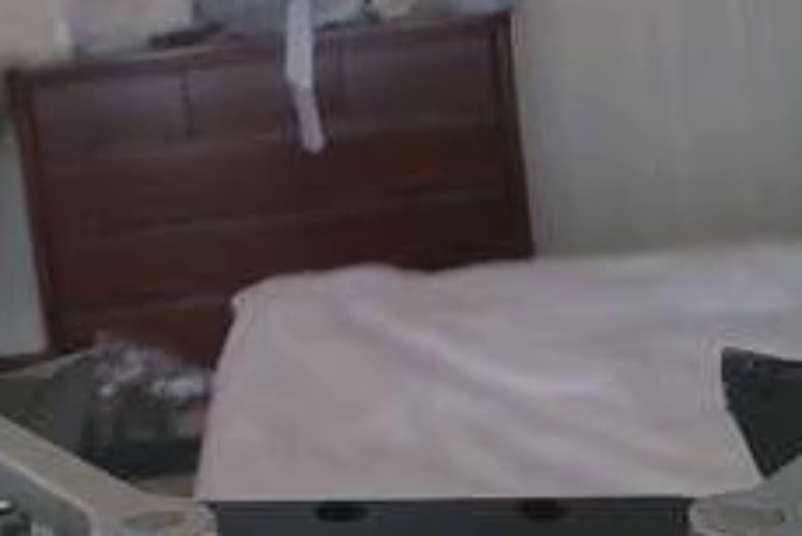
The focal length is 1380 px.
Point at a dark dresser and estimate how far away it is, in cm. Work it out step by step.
Position in the image: (173, 183)
Edges: (33, 225), (523, 162)
Apparent size = sqrt((523 - 33)^2 + (225 - 162)^2) = 494 px
Physical size ≈ 114.9 cm
Depth = focal length * physical size / apparent size = 1380 * 114.9 / 494 = 321.0 cm
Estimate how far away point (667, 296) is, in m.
1.55
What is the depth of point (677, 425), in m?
1.14
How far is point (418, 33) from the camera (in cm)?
319.2
